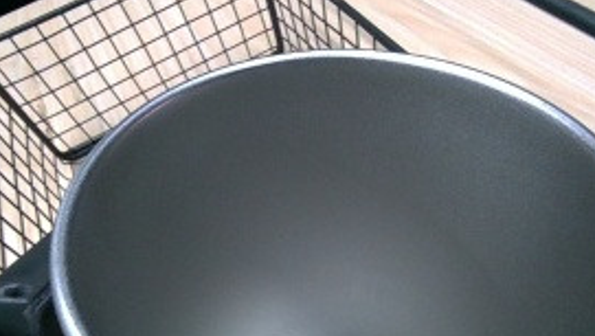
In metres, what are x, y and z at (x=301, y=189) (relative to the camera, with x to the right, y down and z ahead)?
(0.001, 0.005, 0.111)

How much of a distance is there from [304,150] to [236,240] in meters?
0.025

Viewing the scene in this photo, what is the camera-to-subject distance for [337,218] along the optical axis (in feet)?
0.377

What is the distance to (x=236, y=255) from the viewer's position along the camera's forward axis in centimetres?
10.8

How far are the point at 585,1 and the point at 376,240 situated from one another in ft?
0.809

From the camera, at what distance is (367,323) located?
0.406ft

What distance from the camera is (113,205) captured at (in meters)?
0.081

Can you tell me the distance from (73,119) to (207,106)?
0.695ft

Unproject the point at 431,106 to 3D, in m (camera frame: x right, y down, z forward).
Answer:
(0.026, -0.012, 0.096)

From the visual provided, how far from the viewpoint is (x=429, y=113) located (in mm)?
97

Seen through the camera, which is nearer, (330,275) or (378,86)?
(378,86)

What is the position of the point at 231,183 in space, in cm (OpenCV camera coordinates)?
(-1.4, 0.3, 10.1)

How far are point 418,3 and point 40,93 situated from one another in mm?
257

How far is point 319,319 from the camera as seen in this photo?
0.127m

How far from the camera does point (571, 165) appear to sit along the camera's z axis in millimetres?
81

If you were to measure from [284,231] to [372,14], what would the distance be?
0.228 meters

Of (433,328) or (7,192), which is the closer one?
(433,328)

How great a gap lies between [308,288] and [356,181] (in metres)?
0.033

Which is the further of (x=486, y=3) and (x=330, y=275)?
(x=486, y=3)

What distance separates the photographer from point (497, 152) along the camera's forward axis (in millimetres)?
92

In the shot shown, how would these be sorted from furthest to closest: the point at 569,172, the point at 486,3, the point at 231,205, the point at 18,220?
the point at 486,3, the point at 18,220, the point at 231,205, the point at 569,172

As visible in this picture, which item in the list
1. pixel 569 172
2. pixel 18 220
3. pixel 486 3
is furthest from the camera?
pixel 486 3

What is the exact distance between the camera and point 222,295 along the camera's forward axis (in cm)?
10.6
